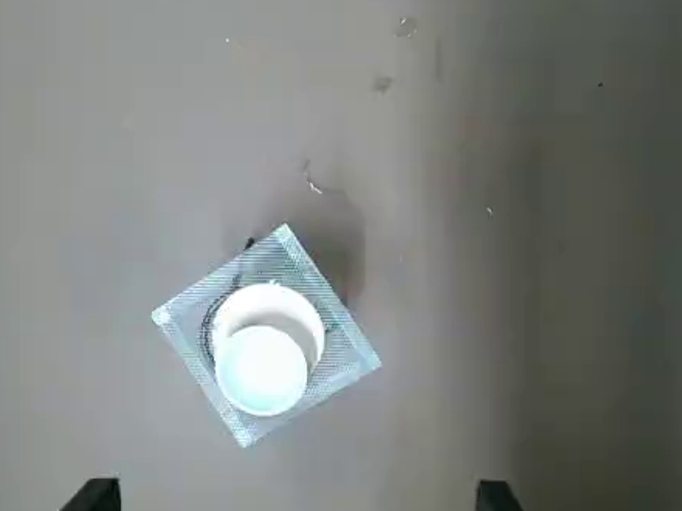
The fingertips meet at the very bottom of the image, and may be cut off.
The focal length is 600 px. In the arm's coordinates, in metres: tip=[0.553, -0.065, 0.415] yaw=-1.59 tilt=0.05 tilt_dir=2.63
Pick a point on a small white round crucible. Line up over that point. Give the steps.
Small white round crucible: at (262, 356)
Where the gripper would land: (338, 297)
Offset right in the picture ≈ -0.053 m
Offset up in the picture ≈ -0.040 m
Picture right, in the arm's axes = (cos(yaw), sin(yaw)) = (cos(-1.59), sin(-1.59)) = (-0.019, -1.000)
Picture up, in the arm's axes = (-sin(yaw), cos(yaw)) = (1.000, -0.019)
Move = offset right * picture right + offset up * picture up = -0.053 * (-0.019, -1.000) + (-0.040) * (1.000, -0.019) = (-0.039, 0.054) m
New position = tip + move = (0.553, -0.065) + (-0.039, 0.054) = (0.514, -0.011) m
Distance to move = sqrt((-0.039)^2 + 0.054^2) = 0.067 m
Lined up to begin with (within 0.02 m)? 0.067 >= 0.02, so no
